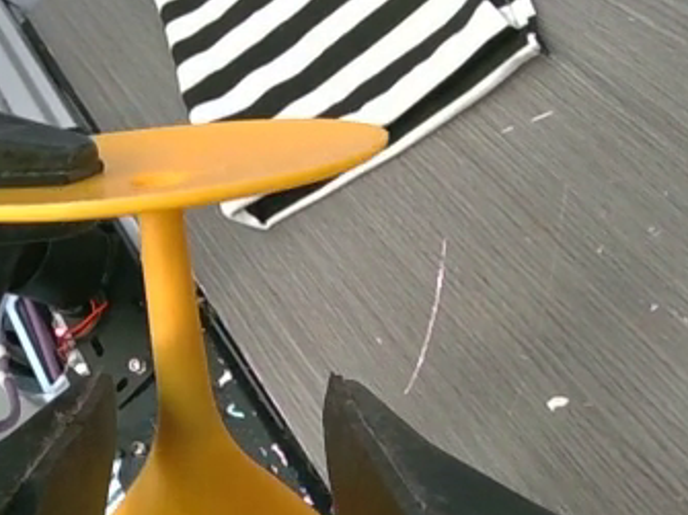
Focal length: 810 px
quick q: the spot at pixel [561, 89] under 24 in from the cam?
[A] No [B] Yes
Answer: [B] Yes
How far away from the viewer does the spot at pixel [370, 505] sit?
[A] 2.0 in [B] 1.0 in [C] 3.8 in
Answer: [C] 3.8 in
I'd like the distance from the camera to the spot at pixel [555, 360].
[A] 14.8 in [B] 8.5 in [C] 4.9 in
Answer: [A] 14.8 in
Please estimate how far the spot at pixel [555, 360] lies from the spot at pixel [530, 423].
[A] 0.7 in [B] 1.2 in
Answer: [B] 1.2 in
Give the depth of the spot at pixel [654, 163] relative to the camera.
[A] 24.0 in [B] 14.9 in
Answer: [B] 14.9 in
Less than 8.4 in from the camera: is that where the spot at pixel [530, 423] is?
[A] Yes [B] No
Answer: [B] No
